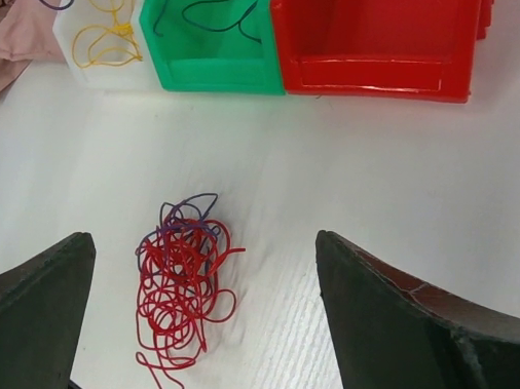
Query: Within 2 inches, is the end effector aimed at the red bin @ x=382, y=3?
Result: No.
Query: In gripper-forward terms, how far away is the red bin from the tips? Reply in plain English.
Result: I'd say 9.3 inches.
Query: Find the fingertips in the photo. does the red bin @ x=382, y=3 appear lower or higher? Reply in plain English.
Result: In the photo, the red bin @ x=382, y=3 appears higher than the fingertips.
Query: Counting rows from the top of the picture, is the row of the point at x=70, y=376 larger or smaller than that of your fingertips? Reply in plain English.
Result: The row number is larger for the point at x=70, y=376.
